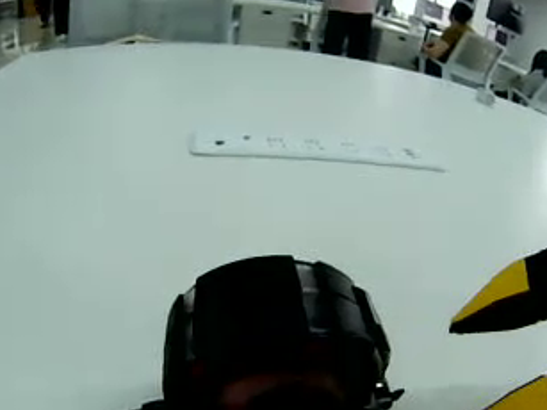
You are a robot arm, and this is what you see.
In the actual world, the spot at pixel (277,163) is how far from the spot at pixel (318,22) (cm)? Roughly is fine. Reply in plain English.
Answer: Approximately 310cm.
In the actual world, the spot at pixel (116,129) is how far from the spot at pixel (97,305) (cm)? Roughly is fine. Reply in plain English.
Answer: Approximately 25cm.
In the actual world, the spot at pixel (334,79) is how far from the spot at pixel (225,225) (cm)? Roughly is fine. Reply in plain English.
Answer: Approximately 52cm.
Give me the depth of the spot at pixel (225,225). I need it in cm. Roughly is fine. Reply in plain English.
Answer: The spot at pixel (225,225) sits about 28cm away.
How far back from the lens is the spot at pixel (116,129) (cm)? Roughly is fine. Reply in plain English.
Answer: It's roughly 40cm from the lens.
